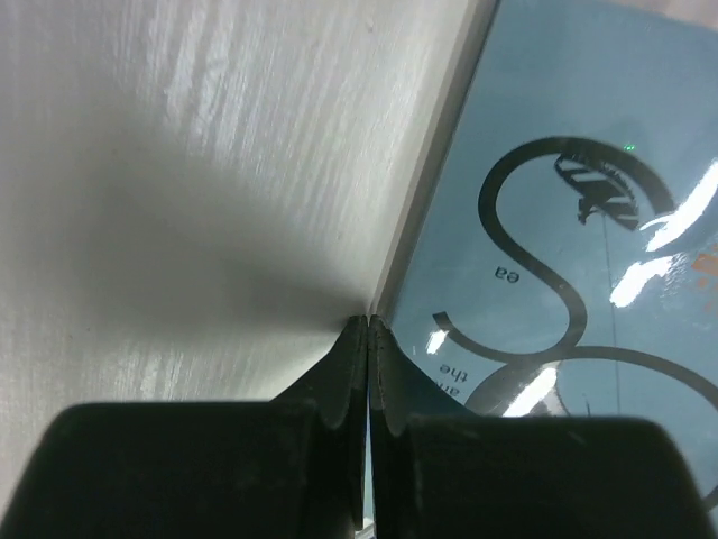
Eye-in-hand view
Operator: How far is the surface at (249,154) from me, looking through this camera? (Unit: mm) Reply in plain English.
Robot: Depth: 87 millimeters.
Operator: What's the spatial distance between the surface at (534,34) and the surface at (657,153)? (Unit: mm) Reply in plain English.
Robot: Straight line: 53 millimeters.
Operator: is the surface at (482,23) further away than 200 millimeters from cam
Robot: No.
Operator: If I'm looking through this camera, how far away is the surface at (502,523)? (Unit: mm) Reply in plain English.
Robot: Roughly 29 millimeters from the viewpoint.
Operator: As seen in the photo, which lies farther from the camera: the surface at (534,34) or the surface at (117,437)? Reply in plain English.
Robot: the surface at (534,34)
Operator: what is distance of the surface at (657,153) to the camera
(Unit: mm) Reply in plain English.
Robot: Maybe 126 millimeters.
